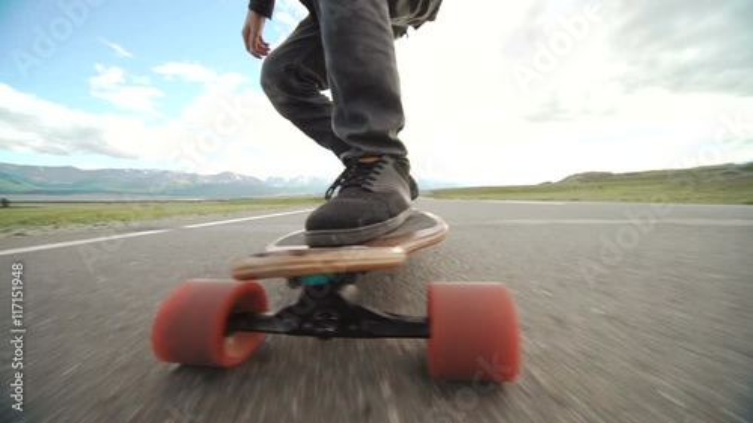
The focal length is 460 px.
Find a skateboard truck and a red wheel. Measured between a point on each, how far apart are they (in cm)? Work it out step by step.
Skateboard truck: pixel (335, 312), depth ≈ 33.5 cm
Red wheel: pixel (207, 322), depth ≈ 31.5 cm
Difference across the image ≈ 8.6 cm
Depth difference = 33.5 − 31.5 = 2.0 cm
Straight-line distance = √(difference across the image² + depth difference²) = √(8.6² + 2.0²) = 8.8 cm
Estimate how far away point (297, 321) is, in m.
0.33
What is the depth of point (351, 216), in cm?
41.9
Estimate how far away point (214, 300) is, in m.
0.33
